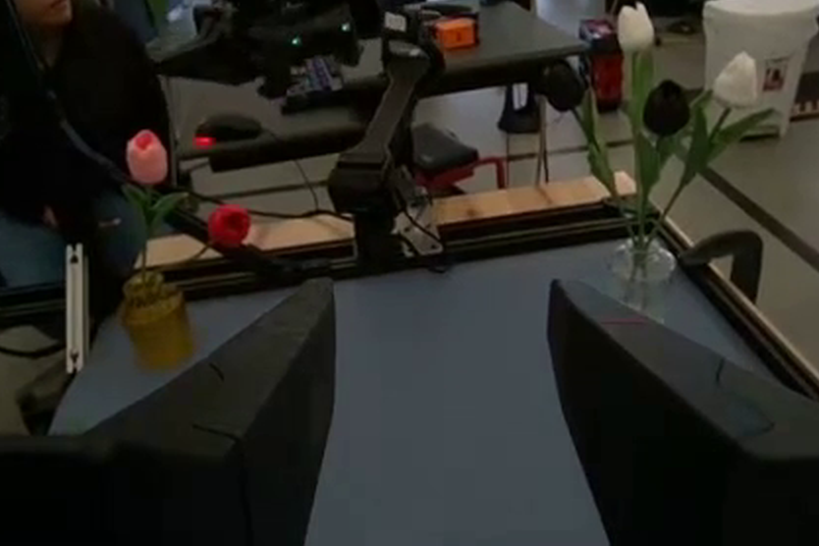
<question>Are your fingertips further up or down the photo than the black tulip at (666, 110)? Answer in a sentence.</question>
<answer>In the photo, the fingertips appear further down.</answer>
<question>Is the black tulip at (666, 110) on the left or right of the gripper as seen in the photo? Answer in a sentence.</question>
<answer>Relative to the end effector, the black tulip at (666, 110) falls on the right.</answer>
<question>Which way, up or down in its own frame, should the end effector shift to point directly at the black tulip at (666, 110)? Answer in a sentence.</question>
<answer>In the gripper frame, pointing straight at the black tulip at (666, 110) requires the gripper to move down.</answer>
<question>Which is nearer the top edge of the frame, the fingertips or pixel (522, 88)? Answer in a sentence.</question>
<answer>Pixel (522, 88) is closer to the top edge than the fingertips.</answer>
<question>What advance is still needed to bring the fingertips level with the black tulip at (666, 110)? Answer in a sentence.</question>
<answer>The forward distance from the fingertips along the tool axis to the black tulip at (666, 110) is 37.9 cm.</answer>
